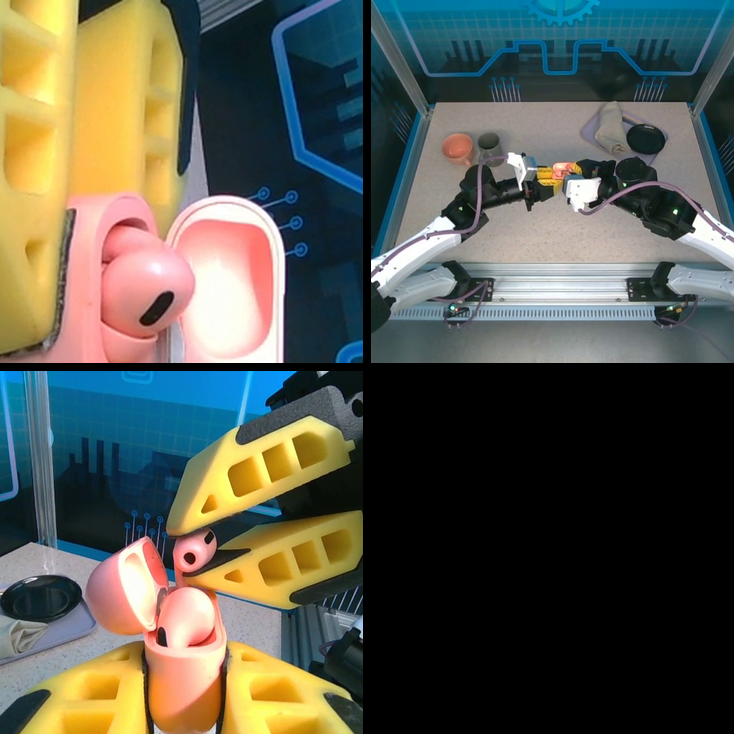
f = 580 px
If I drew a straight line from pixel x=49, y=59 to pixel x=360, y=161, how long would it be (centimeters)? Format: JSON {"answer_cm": 67.9}
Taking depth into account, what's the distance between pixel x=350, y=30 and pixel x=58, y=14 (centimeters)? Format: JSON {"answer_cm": 76.5}
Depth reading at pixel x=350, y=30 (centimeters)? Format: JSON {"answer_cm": 79.1}
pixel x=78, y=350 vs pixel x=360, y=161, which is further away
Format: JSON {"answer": "pixel x=360, y=161"}
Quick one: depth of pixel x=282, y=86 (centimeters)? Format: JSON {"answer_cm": 82.9}
